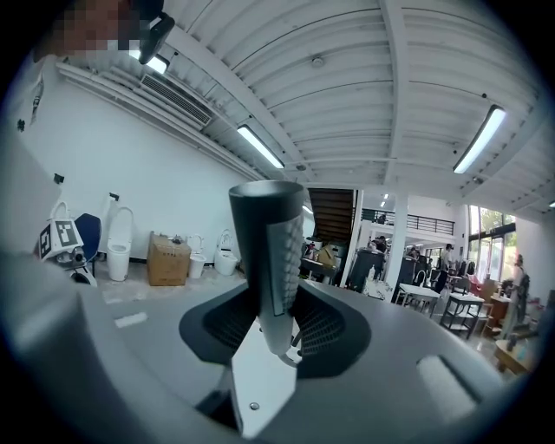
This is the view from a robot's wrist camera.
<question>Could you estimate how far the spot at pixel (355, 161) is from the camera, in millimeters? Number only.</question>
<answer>2222</answer>
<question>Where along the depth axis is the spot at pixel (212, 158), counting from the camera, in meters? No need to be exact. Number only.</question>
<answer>2.64</answer>
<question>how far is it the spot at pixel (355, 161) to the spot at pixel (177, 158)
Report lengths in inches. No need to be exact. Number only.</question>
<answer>136</answer>
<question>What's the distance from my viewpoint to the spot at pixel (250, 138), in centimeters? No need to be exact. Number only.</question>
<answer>179</answer>
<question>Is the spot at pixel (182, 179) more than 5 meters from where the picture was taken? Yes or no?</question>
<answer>no</answer>
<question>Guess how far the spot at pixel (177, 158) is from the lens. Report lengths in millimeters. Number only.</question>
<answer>2041</answer>
